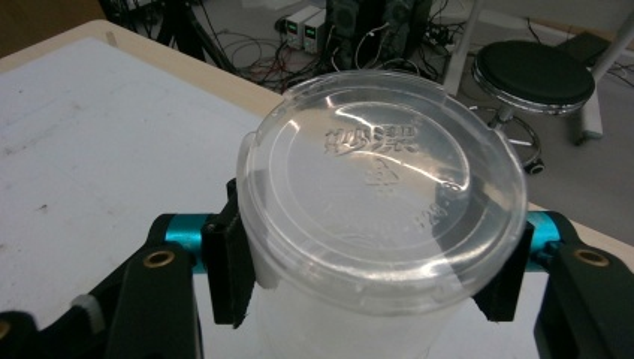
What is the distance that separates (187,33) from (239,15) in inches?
32.67

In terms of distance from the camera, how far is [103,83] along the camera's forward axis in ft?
1.619

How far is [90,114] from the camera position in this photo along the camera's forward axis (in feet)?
1.472

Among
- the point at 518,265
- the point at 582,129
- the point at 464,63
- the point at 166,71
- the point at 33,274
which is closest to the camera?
the point at 518,265

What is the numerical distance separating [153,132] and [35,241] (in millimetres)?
175

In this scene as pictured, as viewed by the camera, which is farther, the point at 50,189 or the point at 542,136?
the point at 542,136

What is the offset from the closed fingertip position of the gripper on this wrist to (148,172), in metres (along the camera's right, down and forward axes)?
(-0.207, -0.014, 0.271)

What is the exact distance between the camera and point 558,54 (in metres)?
0.950

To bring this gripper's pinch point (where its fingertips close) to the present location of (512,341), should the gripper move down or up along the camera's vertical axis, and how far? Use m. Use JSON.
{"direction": "down", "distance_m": 0.131}

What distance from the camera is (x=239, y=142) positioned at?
0.415m

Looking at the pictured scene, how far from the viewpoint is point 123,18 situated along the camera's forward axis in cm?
185.4

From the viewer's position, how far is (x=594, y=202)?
1151 mm

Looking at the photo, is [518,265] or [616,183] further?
[616,183]

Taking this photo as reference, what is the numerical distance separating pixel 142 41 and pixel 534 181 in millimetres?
1318

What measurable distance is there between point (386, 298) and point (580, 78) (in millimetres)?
1116

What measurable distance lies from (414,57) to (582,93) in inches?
40.88

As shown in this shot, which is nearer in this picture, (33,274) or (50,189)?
(33,274)

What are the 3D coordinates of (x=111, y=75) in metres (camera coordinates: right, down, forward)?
(-0.322, -0.162, 0.507)

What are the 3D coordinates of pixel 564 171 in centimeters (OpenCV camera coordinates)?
(95.4, -2.9, 124.1)

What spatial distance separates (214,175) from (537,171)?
1255 mm

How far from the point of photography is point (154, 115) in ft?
1.467

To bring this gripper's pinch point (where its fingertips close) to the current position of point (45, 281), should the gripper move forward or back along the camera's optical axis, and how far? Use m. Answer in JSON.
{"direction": "forward", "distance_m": 0.186}

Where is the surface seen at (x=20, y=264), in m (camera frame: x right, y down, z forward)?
(-0.284, 0.082, 0.310)

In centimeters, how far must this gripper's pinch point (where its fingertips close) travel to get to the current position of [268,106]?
40.6

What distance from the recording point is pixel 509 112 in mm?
1061

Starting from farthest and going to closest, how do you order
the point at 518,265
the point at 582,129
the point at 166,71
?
the point at 582,129 > the point at 166,71 > the point at 518,265

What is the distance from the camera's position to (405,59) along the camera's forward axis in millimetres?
1712
